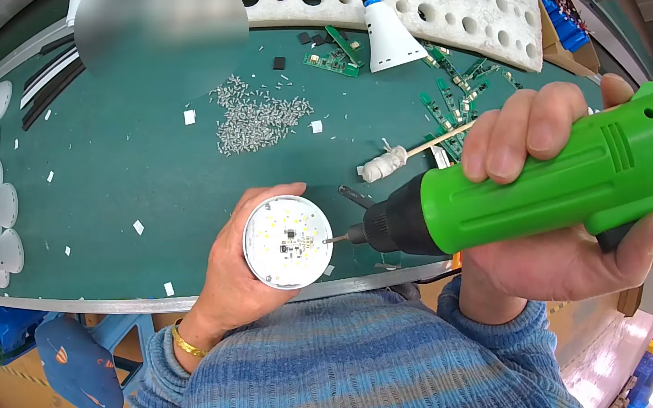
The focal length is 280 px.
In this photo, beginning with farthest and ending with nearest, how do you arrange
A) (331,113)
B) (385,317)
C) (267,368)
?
(331,113), (385,317), (267,368)

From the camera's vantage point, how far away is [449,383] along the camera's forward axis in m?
0.153

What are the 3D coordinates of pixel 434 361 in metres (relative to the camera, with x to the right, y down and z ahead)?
(0.079, 0.115, 0.171)

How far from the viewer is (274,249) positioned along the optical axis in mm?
199

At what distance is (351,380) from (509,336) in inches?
6.11

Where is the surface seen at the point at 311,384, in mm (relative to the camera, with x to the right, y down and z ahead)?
(-11, 122, 162)

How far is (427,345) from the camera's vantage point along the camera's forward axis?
18.4cm

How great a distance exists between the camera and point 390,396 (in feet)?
0.492

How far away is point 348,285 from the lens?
315mm

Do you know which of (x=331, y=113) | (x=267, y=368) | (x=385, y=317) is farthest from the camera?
(x=331, y=113)

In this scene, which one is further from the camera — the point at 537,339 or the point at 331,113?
the point at 331,113

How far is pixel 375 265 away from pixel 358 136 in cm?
15.0

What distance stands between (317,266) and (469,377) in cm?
14.7

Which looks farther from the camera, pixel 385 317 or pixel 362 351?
pixel 385 317

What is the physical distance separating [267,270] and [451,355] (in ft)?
0.504

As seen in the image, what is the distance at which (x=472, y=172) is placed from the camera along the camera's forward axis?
10.1 cm

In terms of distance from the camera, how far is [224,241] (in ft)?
0.664

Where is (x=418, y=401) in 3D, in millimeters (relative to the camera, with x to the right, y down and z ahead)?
(60, 130, 144)

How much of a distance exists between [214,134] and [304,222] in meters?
0.151

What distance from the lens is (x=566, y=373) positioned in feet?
6.284

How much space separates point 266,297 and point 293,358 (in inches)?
2.07

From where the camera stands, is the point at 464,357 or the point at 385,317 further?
the point at 385,317

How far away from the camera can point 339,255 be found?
12.45 inches
